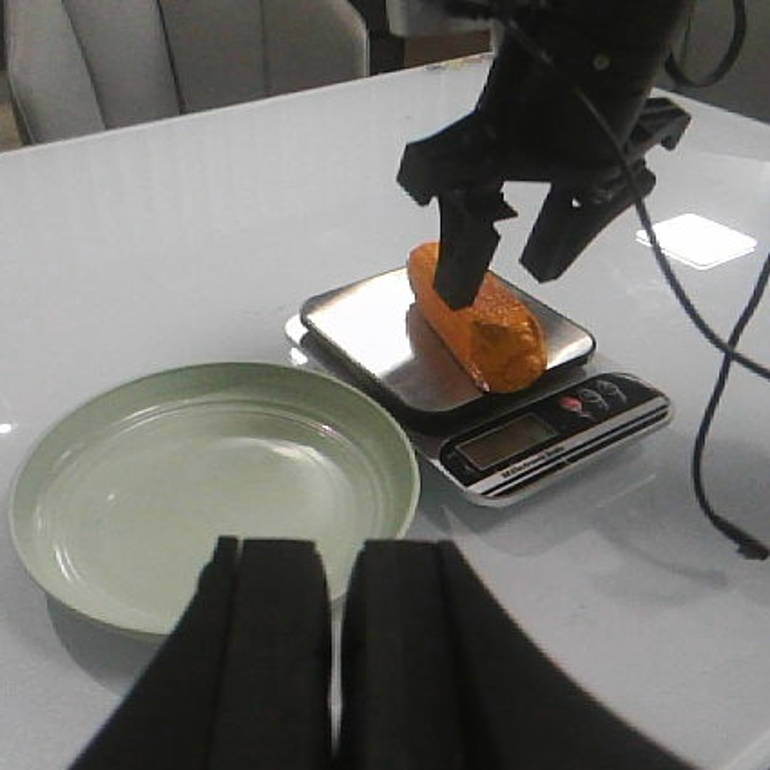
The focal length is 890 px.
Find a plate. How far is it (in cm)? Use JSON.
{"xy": [185, 457], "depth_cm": 48.0}
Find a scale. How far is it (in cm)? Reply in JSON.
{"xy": [495, 444], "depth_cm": 46.5}
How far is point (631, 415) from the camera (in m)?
0.49
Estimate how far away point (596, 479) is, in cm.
48.1
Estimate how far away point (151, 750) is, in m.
0.07
